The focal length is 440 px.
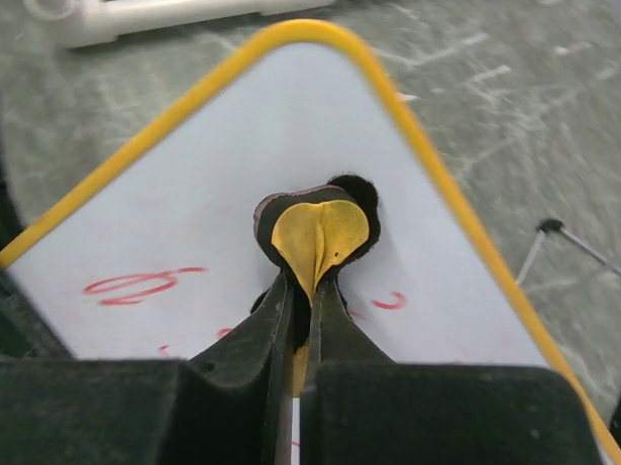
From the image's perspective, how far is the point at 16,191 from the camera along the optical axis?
344 millimetres

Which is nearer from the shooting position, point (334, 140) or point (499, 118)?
point (334, 140)

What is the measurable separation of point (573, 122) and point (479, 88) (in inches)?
4.29

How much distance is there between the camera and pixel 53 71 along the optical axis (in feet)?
1.195

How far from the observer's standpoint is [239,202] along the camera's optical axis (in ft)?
0.491

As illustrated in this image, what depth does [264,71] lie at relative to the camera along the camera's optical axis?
0.128 meters

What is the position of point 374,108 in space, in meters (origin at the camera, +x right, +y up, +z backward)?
(0.019, 0.037, -0.129)

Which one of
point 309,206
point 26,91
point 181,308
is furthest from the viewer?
point 26,91

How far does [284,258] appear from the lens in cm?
12.8

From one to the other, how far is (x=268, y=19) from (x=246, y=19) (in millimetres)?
19

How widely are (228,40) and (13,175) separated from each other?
0.209 metres

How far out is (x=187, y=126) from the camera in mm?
139

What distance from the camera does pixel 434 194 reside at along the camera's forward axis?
0.139 metres

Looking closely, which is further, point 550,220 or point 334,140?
point 550,220

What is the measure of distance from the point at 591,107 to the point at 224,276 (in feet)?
1.512

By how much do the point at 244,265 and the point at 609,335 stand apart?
40.8 cm

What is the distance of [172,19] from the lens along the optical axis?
37.4 centimetres

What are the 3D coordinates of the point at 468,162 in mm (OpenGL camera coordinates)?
(151, 67, -415)

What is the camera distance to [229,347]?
0.086m

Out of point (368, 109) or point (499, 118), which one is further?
point (499, 118)

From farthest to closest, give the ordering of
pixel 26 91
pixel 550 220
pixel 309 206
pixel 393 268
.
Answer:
pixel 550 220 > pixel 26 91 > pixel 393 268 > pixel 309 206

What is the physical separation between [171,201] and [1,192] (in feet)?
0.269

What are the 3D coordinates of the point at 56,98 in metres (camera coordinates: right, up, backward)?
(-0.207, 0.109, -0.361)
